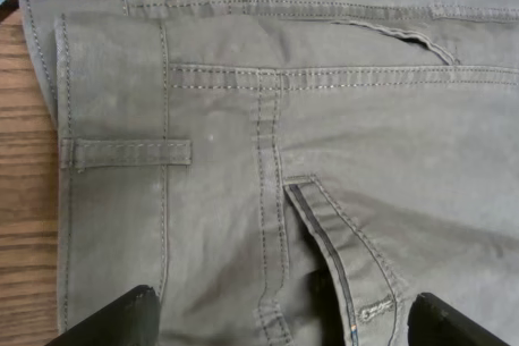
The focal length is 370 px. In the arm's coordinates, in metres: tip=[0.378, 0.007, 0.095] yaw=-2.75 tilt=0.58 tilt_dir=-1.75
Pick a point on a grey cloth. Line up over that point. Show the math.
Grey cloth: pixel (388, 117)
Spot straight below the gripper: (221, 245)
Gap right in the picture ≈ 0.101 m
Gap up in the picture ≈ 0.072 m
Picture right, in the arm's axes = (cos(yaw), sin(yaw)) = (cos(-2.75), sin(-2.75)) = (-0.924, -0.382)
Picture up, in the arm's axes = (-sin(yaw), cos(yaw)) = (0.382, -0.924)
Move = gap right · picture right + gap up · picture up = 0.101 · (-0.924, -0.382) + 0.072 · (0.382, -0.924) = (-0.066, -0.105) m
Target = tip + move = (0.378, 0.007) + (-0.066, -0.105) = (0.312, -0.098) m
Distance to move = √((-0.066)² + (-0.105)²) = 0.124 m
Lined up already (within 0.02 m)? 0.124 ≥ 0.02, so no
